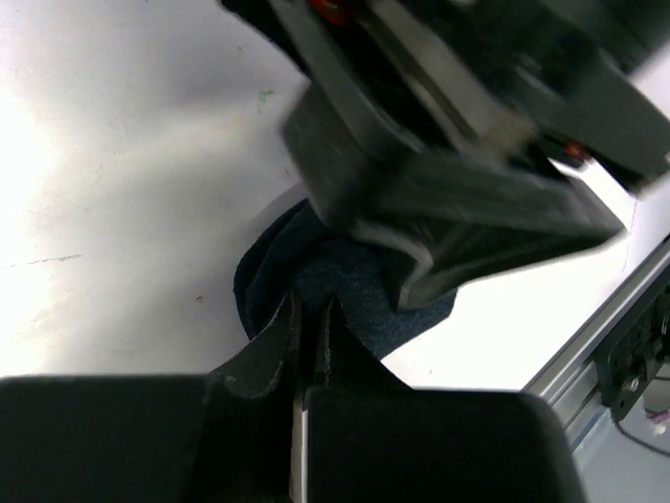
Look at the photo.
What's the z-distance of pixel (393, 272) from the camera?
14 cm
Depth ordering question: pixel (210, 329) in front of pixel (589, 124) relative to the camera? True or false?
False
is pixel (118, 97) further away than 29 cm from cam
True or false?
False
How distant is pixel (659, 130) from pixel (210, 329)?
14 cm
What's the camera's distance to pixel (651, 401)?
37 cm
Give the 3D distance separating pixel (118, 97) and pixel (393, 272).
11 cm
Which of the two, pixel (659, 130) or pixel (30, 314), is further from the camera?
Pixel (30, 314)
